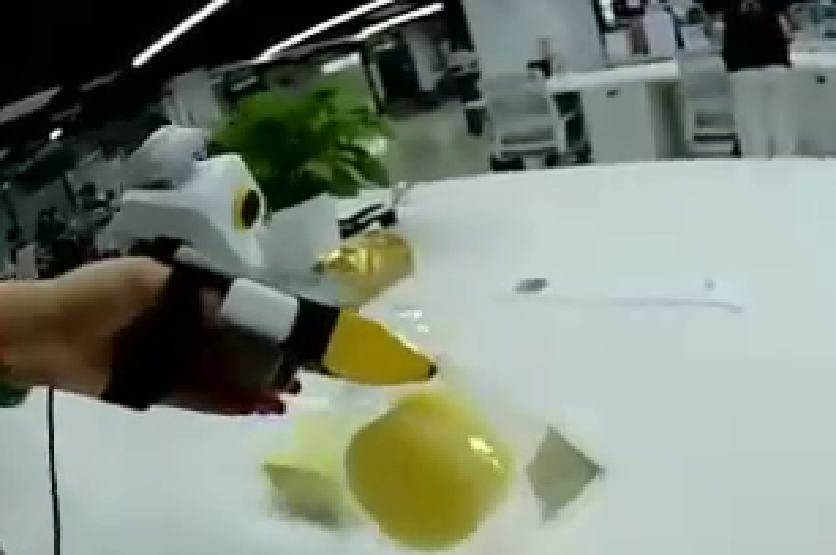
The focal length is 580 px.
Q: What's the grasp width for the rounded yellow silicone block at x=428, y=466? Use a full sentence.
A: Side to side, the width of the rounded yellow silicone block at x=428, y=466 is about 0.072 m.
